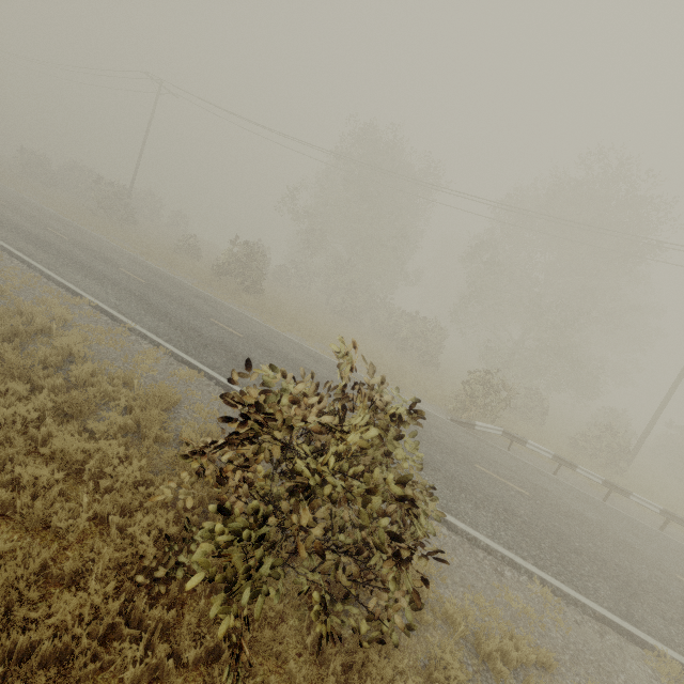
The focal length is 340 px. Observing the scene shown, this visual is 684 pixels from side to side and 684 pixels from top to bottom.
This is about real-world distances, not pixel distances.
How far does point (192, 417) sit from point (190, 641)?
4958 millimetres

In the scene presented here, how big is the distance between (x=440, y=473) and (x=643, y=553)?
21.7ft

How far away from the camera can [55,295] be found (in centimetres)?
1130

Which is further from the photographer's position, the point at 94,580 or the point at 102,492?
the point at 102,492

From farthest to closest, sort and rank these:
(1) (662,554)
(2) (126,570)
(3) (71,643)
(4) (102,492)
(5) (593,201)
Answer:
(5) (593,201), (1) (662,554), (4) (102,492), (2) (126,570), (3) (71,643)

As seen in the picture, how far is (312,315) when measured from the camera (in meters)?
25.3

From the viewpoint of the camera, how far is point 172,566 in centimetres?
460

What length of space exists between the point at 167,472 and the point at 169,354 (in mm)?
5352

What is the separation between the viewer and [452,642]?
5059 mm

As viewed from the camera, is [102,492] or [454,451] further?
[454,451]

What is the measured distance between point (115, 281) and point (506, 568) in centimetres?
1649

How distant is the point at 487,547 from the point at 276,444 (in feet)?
22.4

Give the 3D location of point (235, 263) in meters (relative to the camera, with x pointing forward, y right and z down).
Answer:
(23.95, -7.45, -5.50)

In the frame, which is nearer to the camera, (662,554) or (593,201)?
(662,554)

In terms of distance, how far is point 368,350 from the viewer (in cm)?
2128

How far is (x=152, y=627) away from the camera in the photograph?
3.88 metres

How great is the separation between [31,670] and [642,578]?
1238 centimetres

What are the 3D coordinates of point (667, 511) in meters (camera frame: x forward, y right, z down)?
(12.80, 12.18, 6.34)

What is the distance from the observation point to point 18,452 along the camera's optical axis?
5.42 metres

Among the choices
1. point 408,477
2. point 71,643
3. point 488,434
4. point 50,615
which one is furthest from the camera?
point 488,434

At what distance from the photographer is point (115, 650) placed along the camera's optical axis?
3.79 metres

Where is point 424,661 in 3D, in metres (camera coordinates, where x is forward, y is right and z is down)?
(4.89, 1.18, 4.56)

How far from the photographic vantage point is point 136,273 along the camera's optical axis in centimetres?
1672
